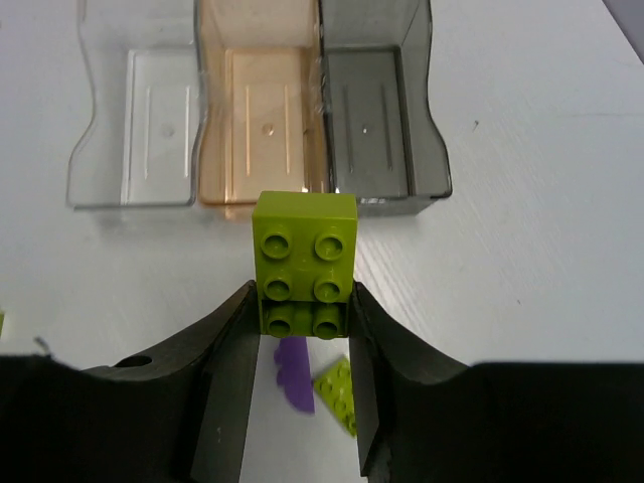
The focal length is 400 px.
More than 7.7 cm wide: is that true of the lime lego?
A: Yes B: No
B: No
What would the lime lego measure tip to tip?
A: 26.3 cm B: 15.3 cm C: 5.2 cm D: 8.9 cm
C: 5.2 cm
